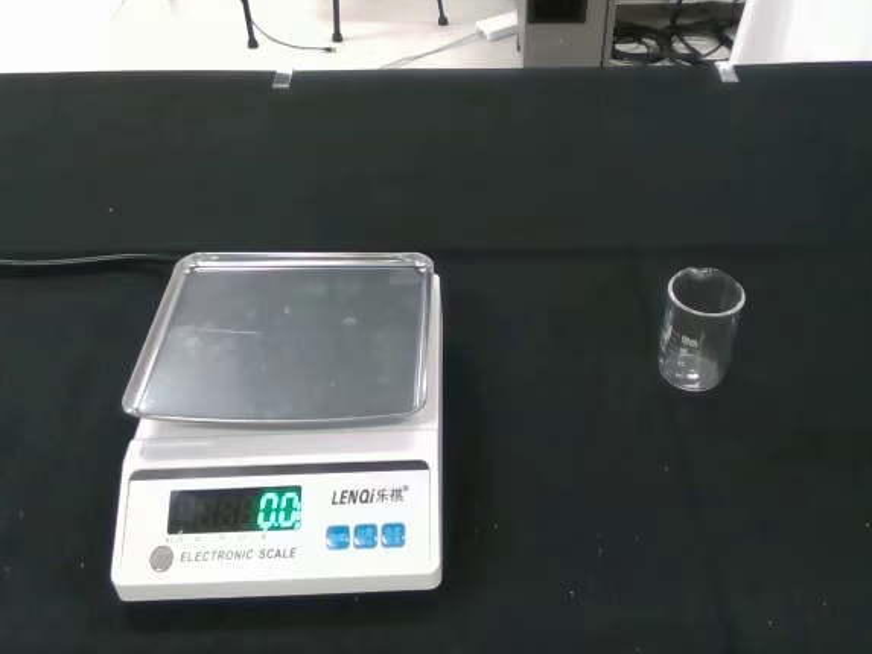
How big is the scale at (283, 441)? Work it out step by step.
Real span ≈ 18.6 cm
Opposite edges: (137, 427), (440, 427)
Apparent span = 440 − 137 = 303 px
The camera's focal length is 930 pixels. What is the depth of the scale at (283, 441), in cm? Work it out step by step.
Depth = focal length × real span / apparent span = 930 × 18.6 / 303 = 57.1 cm
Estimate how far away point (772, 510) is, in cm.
60.8
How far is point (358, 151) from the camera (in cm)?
93.1
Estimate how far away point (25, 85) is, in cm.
102.0
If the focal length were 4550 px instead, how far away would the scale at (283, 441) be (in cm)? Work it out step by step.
Depth = focal length × real span / apparent span = 4550 × 18.6 / 303 = 279.3 cm
